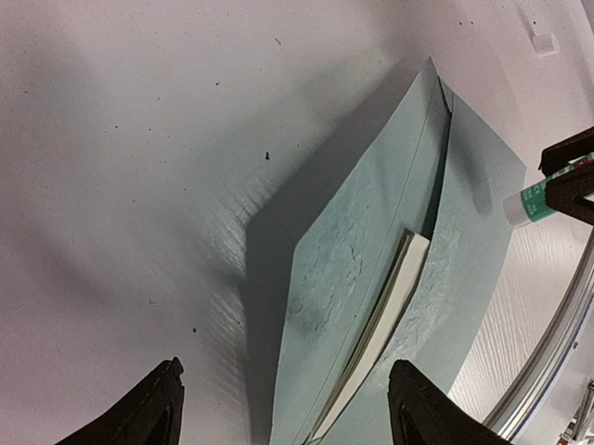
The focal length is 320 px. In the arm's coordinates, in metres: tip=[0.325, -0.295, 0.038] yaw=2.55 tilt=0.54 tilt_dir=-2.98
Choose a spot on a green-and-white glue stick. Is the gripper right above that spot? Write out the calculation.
Green-and-white glue stick: pixel (526, 208)
Where the gripper would land: (255, 338)
Error right in the picture ≈ 0.138 m
Error up in the picture ≈ 0.053 m
Picture right, in the arm's axes = (cos(yaw), sin(yaw)) = (cos(2.55), sin(2.55)) = (-0.830, 0.558)
Picture up, in the arm's axes = (-sin(yaw), cos(yaw)) = (-0.558, -0.830)
Move = error right · picture right + error up · picture up = 0.138 · (-0.830, 0.558) + 0.053 · (-0.558, -0.830) = (-0.144, 0.033) m
Target = tip + move = (0.325, -0.295) + (-0.144, 0.033) = (0.181, -0.262) m
Length of the move = √((-0.144)² + 0.033²) = 0.148 m
Lined up (within 0.02 m)? 0.148 ≥ 0.02, so no
